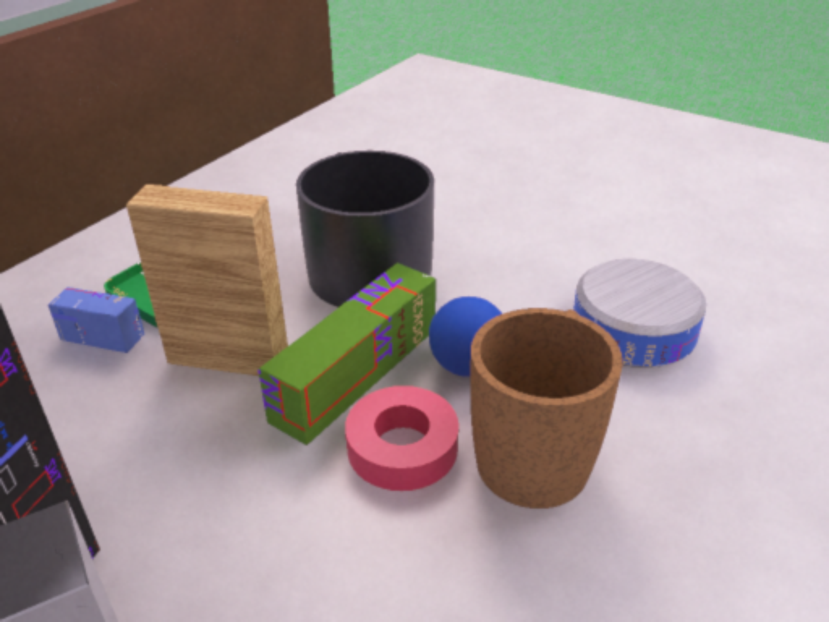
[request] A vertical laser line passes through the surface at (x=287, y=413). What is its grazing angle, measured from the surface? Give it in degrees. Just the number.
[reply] 0
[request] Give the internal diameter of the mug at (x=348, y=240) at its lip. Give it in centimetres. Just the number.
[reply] 9.1
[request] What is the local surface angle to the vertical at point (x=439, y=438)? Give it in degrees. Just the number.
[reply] 90
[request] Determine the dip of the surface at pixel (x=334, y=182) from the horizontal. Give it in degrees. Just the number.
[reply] 90
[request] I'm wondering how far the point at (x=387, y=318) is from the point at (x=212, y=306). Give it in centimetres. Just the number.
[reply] 10.8
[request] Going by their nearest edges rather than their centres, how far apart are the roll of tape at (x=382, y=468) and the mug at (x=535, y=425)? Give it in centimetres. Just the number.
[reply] 0.8
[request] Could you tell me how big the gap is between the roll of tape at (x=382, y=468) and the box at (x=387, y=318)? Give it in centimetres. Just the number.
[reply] 1.4
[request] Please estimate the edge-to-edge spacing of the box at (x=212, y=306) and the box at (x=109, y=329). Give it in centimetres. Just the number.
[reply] 3.0
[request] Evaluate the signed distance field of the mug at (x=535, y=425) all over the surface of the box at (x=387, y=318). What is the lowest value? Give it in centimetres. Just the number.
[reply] 7.7
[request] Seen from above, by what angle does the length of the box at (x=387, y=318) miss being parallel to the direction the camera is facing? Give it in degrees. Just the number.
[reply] 36
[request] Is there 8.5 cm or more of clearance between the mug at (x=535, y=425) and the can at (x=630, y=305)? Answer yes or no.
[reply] no
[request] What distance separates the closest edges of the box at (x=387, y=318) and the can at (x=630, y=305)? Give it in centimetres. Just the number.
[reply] 9.5
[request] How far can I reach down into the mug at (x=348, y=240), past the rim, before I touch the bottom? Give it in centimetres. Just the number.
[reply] 7.8
